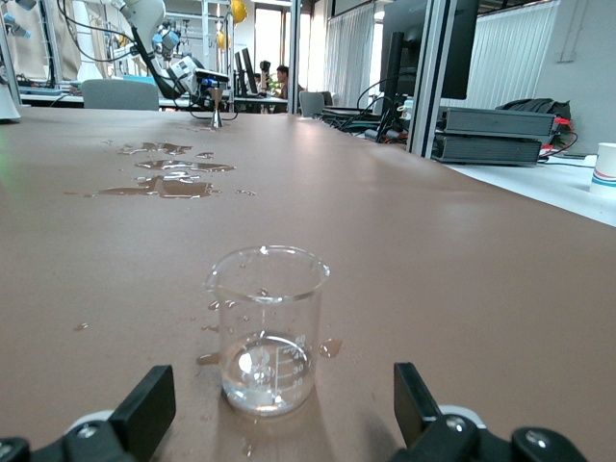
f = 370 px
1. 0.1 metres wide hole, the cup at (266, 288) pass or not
Yep.
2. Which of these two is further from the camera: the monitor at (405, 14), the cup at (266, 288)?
The monitor.
